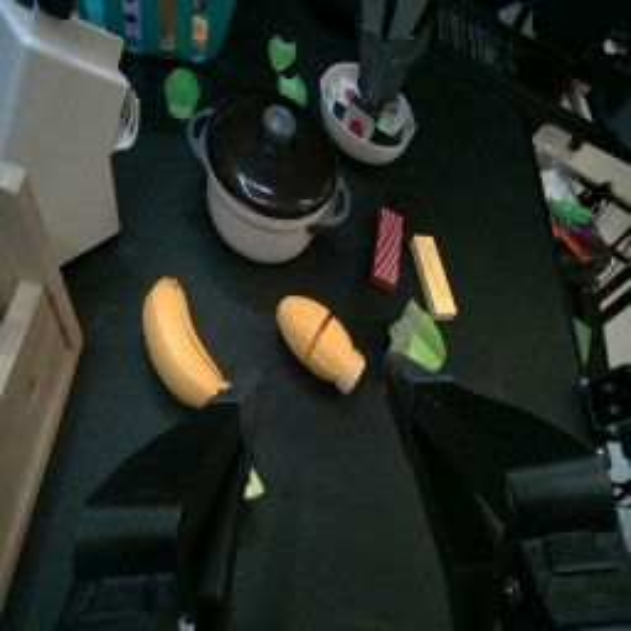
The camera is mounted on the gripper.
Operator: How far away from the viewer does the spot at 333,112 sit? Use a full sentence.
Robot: The spot at 333,112 has a depth from the camera of 388 millimeters.
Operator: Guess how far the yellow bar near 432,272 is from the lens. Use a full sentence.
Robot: The camera is separated from the yellow bar near 432,272 by 345 millimeters.
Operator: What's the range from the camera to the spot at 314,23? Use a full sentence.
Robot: From the viewpoint of this photo, the spot at 314,23 is 466 millimeters away.
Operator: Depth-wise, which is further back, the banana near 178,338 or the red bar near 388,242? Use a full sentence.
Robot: Between the banana near 178,338 and the red bar near 388,242, the more distant from the lens is the red bar.
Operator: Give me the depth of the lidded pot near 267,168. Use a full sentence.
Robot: The camera's distance to the lidded pot near 267,168 comes out to 275 millimeters.
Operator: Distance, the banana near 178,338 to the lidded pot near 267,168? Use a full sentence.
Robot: The distance from the banana near 178,338 to the lidded pot near 267,168 is 108 millimeters.
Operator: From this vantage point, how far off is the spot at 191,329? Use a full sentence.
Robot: In this image, the depth of the spot at 191,329 is roughly 253 millimeters.
